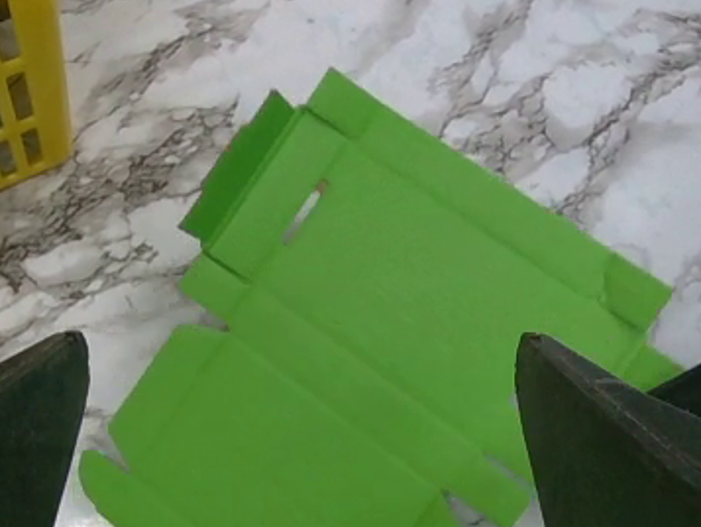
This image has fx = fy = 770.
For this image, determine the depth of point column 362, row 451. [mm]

318

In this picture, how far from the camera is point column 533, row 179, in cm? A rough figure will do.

47

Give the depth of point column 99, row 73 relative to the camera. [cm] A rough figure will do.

45

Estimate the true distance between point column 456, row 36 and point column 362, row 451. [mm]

293

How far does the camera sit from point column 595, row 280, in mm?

320

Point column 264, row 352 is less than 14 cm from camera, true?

Nope

